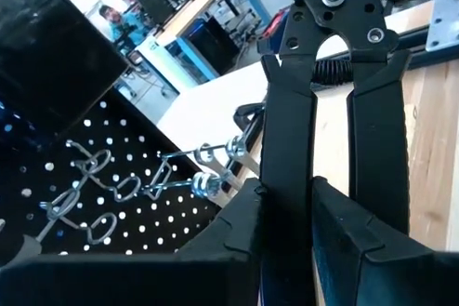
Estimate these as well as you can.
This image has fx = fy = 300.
Tell me the sideways offset of the black pliers at (379,139) relative to the end effector. Tell me briefly.
Roughly 2.6 centimetres to the right for the black pliers at (379,139).
quick one: wrist camera frame, up or down for the fingers to point at the black pliers at (379,139)
Tell me briefly.
I'd say up.
How far from the camera would you say the black pliers at (379,139) is? Tell me briefly.
Estimated at 9.3 centimetres.
